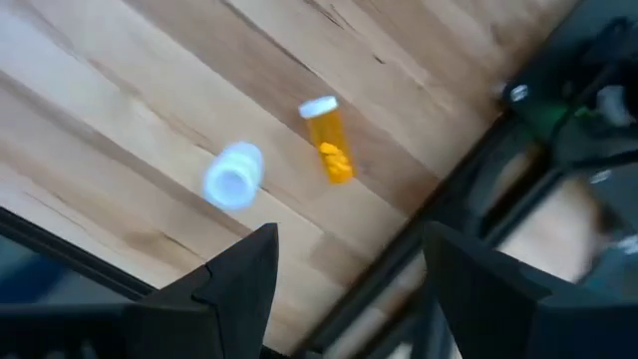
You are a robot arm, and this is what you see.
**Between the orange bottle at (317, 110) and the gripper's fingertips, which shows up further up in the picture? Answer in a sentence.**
In the picture, the orange bottle at (317, 110) appears further up.

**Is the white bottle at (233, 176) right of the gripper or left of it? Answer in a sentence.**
It's left for the white bottle at (233, 176).

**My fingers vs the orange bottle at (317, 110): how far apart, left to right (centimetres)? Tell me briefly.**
Just about 1.7 centimetres to the left.

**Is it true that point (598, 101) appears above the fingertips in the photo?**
Yes.

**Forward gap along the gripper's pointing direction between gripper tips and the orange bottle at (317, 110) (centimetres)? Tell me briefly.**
Roughly 13.5 centimetres ahead of the tips.

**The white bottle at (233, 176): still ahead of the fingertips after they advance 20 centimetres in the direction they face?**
No.

